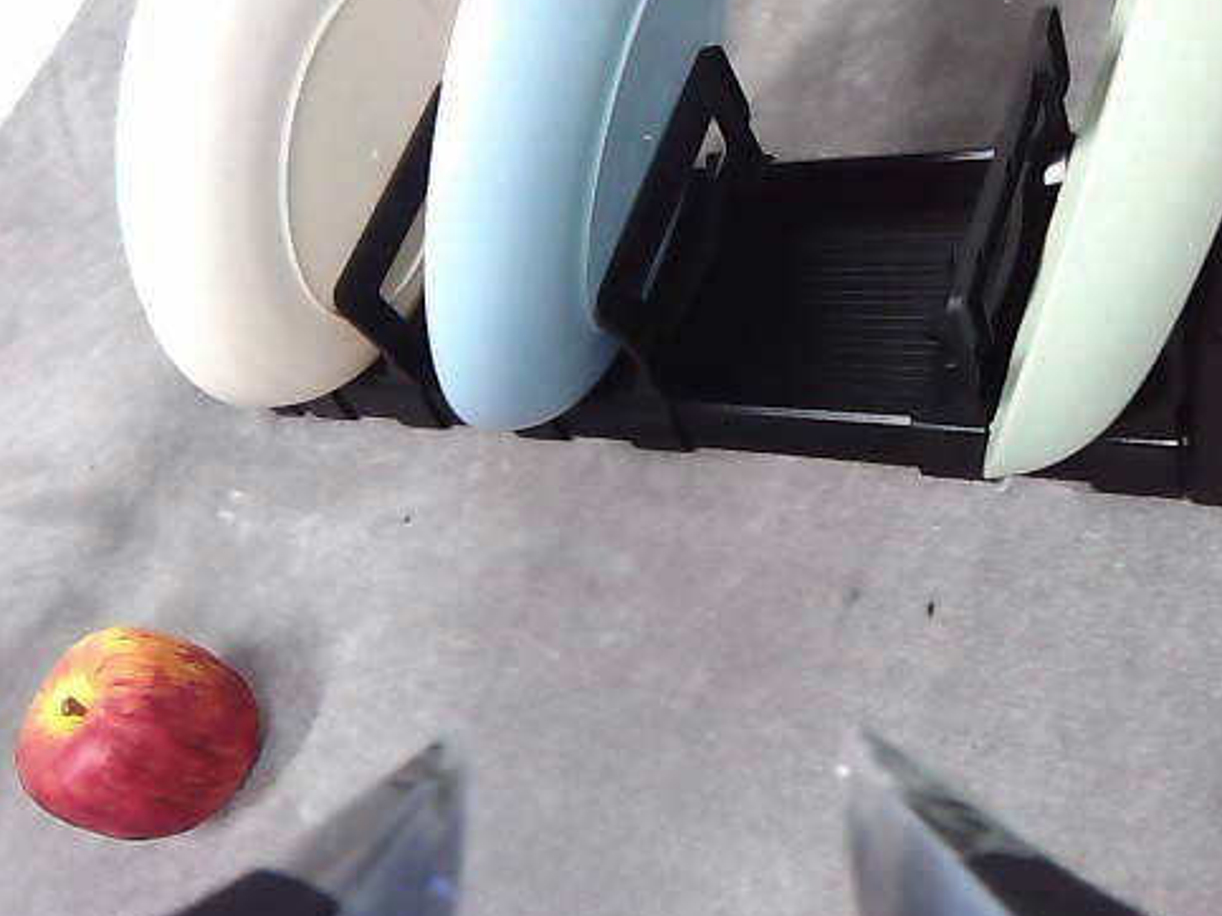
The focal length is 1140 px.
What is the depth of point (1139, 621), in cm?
30.4
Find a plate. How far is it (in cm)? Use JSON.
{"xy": [282, 64], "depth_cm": 36.5}
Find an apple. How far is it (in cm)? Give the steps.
Pixel: (137, 742)
Opposite edges: (41, 688), (238, 786)
Span in the image = √((238 − 41)² + (786 − 688)²) = 220 px
Actual span ≈ 7.4 cm
Distance = focal length × actual span ÷ span in the image = 1140 × 7.4 ÷ 220 = 38.3 cm
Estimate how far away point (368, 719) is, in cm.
41.2
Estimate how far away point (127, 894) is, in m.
0.43
